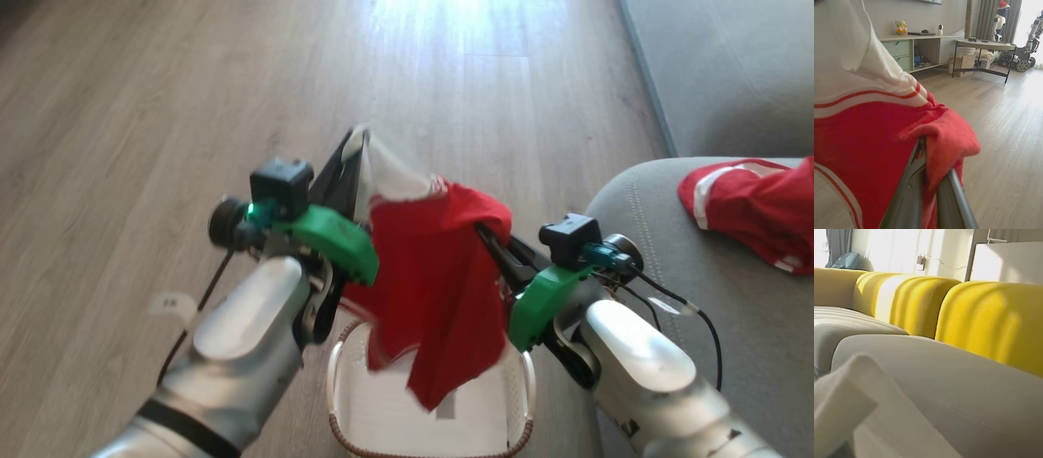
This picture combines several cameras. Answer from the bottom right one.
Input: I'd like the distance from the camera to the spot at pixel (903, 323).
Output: Approximately 2357 mm
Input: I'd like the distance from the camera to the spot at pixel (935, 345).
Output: Approximately 1718 mm
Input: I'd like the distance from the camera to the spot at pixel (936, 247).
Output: Approximately 2705 mm
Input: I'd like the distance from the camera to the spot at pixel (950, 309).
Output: Approximately 2013 mm
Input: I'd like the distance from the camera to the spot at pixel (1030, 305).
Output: Approximately 1602 mm
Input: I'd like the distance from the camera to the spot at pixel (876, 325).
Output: Approximately 2088 mm
